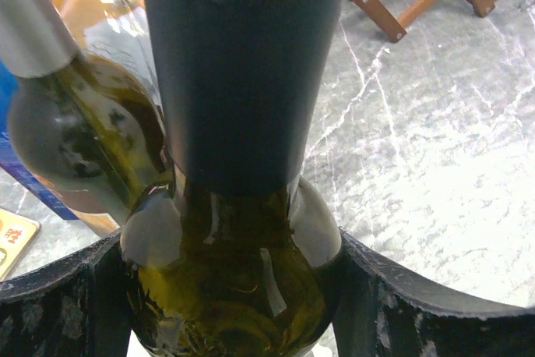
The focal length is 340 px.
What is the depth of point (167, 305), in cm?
9.2
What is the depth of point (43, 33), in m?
0.128
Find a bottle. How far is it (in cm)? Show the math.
Pixel: (82, 121)
Edges: (11, 143), (93, 56)
Apparent size = sqrt((93 - 11)^2 + (143 - 56)^2) = 120 px
Actual size ≈ 5.5 cm
Distance = focal length * actual size / apparent size = 340 * 5.5 / 120 = 15.6 cm
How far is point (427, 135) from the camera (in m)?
0.394
